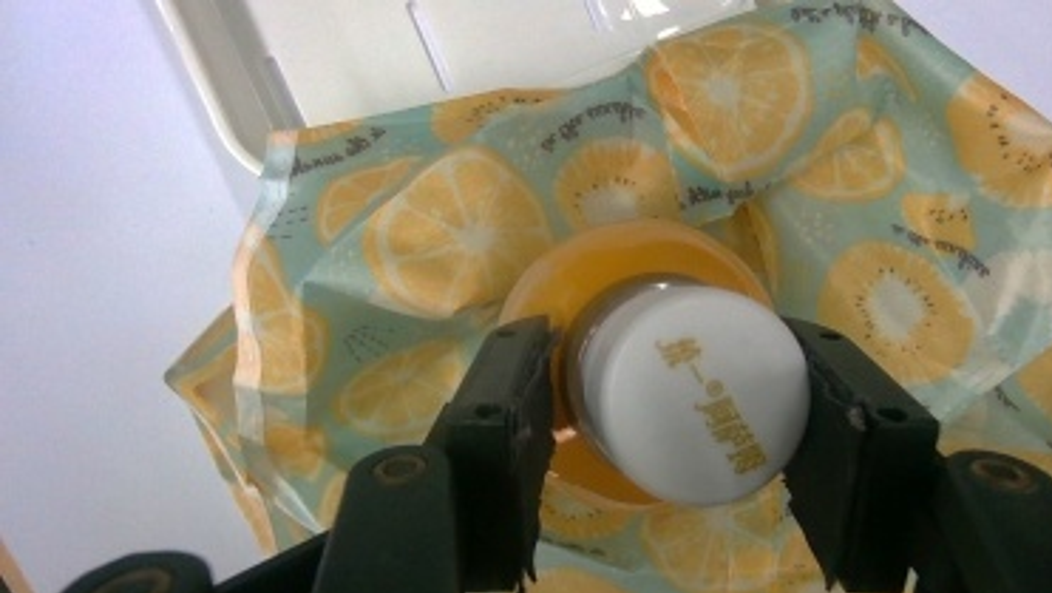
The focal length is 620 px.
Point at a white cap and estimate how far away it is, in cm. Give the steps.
Pixel: (696, 378)
Opposite edges: (580, 388), (810, 401)
Span in pixels = sqrt((810 - 580)**2 + (401 - 388)**2) = 230 px
Physical span ~ 3.3 cm
Distance = focal length * physical span / span in pixels = 620 * 3.3 / 230 = 8.9 cm
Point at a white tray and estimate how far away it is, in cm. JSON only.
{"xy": [299, 63], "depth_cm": 22.4}
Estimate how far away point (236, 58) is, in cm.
21.9
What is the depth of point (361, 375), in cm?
20.2
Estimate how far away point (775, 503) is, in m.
0.18
